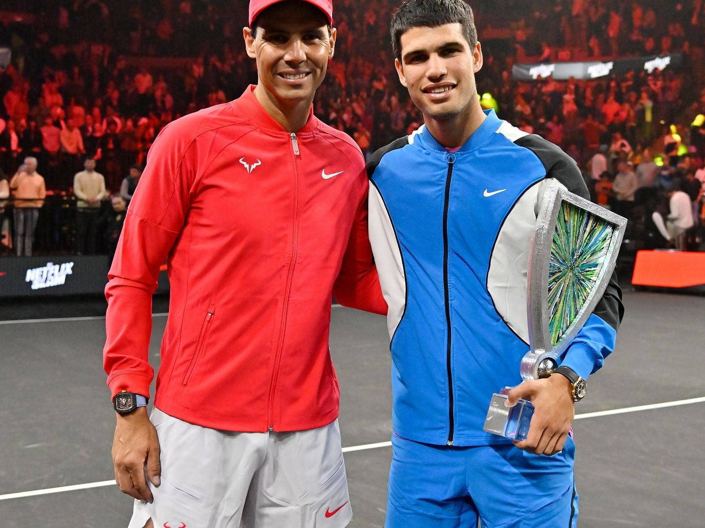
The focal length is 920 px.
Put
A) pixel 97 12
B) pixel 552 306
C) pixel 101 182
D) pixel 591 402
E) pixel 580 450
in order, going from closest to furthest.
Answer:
pixel 552 306 < pixel 580 450 < pixel 591 402 < pixel 101 182 < pixel 97 12

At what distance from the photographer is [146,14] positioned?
21.8 metres

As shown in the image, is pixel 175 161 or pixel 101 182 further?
pixel 101 182

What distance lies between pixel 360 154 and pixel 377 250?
1.04 feet

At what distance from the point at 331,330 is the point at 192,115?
8.59m

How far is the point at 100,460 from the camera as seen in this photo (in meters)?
5.64

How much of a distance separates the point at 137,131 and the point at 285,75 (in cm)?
1593

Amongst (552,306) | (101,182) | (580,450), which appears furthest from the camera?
(101,182)

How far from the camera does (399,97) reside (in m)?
23.1

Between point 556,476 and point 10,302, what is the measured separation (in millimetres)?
12187

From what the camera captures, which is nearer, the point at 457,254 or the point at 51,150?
the point at 457,254

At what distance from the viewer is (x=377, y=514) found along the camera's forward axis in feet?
15.4

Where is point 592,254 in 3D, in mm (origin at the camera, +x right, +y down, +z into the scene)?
(635, -25, 2408)

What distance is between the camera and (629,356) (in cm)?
931

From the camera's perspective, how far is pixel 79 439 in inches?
241

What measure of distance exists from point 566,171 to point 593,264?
0.28 metres

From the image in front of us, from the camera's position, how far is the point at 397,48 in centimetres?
261

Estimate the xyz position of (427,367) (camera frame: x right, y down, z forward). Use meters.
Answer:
(0.21, 0.28, 2.52)

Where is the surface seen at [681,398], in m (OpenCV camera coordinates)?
(2.68, 1.10, 7.40)

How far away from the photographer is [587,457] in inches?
225

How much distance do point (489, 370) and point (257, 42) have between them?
3.65 ft

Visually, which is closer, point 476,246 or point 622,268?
point 476,246

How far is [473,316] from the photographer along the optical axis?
246 centimetres
